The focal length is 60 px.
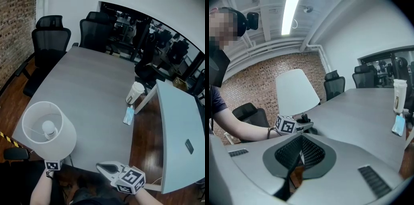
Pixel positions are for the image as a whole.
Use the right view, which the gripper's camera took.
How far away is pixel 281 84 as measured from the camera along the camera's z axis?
0.204 m

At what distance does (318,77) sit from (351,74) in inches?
45.56

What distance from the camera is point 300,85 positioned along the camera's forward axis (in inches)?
8.25

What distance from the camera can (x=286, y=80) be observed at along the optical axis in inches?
7.80

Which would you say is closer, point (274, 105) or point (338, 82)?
point (338, 82)

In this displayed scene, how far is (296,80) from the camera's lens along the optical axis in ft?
0.675

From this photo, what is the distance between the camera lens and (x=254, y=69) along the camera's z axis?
1.206m

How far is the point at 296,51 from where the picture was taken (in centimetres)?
174.6

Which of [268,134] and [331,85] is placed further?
[331,85]

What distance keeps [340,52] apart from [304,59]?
3.978ft

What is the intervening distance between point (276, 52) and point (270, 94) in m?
1.424

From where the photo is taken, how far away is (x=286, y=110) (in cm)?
21.2

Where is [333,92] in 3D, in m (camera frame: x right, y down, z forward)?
(0.466, -0.206, 1.270)

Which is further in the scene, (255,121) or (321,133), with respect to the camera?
(255,121)

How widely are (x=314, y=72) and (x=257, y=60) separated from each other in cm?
202.2

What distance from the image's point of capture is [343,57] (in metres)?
1.477

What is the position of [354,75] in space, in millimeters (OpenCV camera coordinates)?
(1060, -628, 1282)
